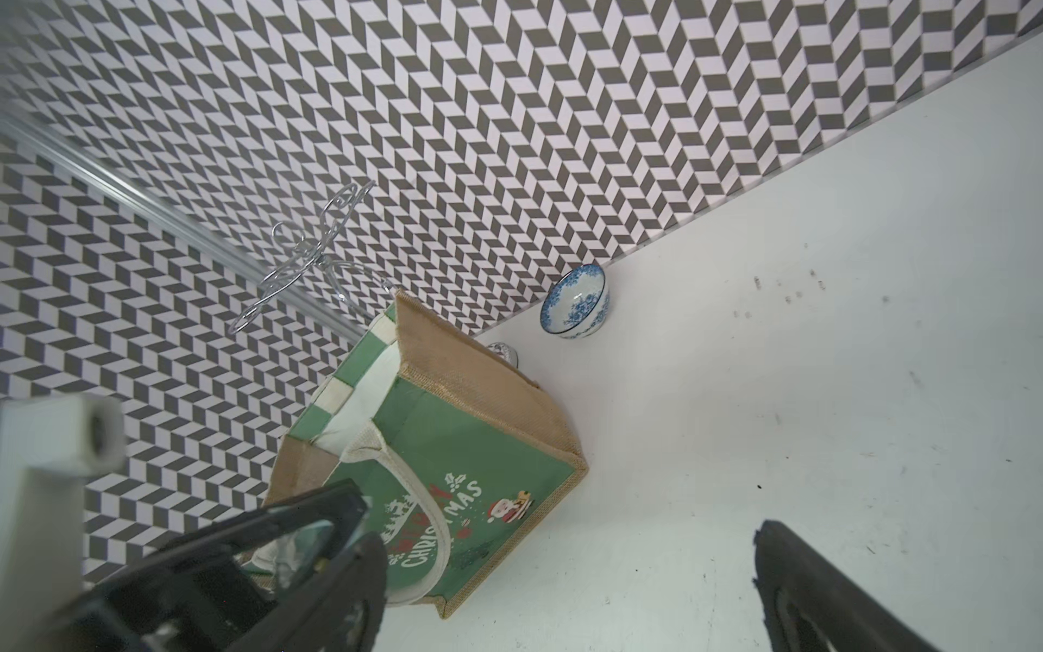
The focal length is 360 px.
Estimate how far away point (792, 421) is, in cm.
31.2
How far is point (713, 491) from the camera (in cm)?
32.1
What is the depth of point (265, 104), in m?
0.519
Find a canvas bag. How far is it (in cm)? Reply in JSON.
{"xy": [451, 438], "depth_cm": 34.4}
